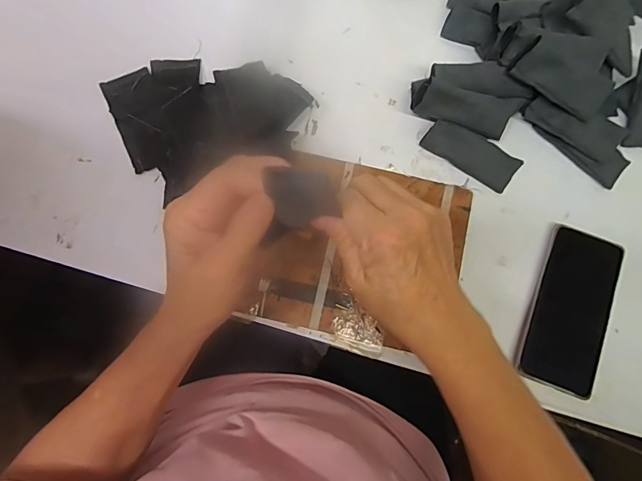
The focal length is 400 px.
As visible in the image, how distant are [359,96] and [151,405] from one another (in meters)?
0.359

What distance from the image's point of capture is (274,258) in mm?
408

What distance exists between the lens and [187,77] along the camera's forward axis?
427 mm

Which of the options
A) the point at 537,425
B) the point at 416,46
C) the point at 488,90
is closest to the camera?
the point at 537,425

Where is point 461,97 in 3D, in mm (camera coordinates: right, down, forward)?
(142, -146, 392)

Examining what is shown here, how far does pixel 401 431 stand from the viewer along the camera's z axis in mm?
438

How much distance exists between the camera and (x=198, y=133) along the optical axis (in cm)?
40.5

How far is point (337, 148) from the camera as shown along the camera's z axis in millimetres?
436

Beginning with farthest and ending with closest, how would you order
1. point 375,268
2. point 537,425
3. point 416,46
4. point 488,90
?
1. point 416,46
2. point 488,90
3. point 537,425
4. point 375,268

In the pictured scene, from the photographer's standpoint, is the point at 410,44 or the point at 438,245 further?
the point at 410,44

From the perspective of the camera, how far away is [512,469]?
25.2 centimetres

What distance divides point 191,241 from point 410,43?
0.366 meters

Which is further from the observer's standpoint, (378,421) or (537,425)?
(378,421)

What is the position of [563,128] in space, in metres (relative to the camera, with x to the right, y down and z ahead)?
(0.258, -0.121, 0.418)

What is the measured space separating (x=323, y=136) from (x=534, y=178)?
0.775ft

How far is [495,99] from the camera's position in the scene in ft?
1.318

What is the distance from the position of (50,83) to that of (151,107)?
4.91 inches

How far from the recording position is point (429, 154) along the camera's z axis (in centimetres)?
43.8

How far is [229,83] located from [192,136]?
0.225 ft

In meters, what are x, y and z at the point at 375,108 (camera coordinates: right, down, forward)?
(0.062, -0.152, 0.441)

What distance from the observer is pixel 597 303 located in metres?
0.428

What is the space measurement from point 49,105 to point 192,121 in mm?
170
